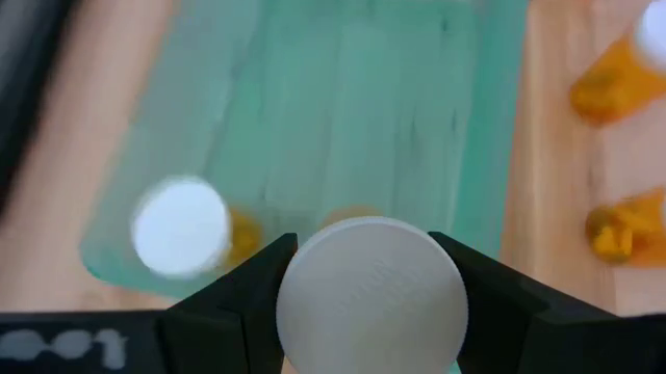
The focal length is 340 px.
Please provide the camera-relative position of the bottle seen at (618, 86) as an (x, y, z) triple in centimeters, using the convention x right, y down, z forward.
(16.0, -5.9, 18.8)
